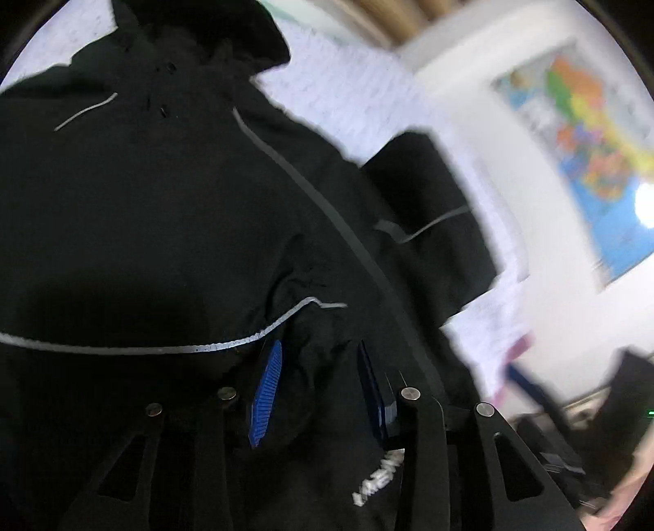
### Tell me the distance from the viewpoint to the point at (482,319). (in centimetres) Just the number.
43.6

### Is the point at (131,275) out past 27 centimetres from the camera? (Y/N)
N

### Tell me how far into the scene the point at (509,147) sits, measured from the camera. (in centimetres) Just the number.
64.3

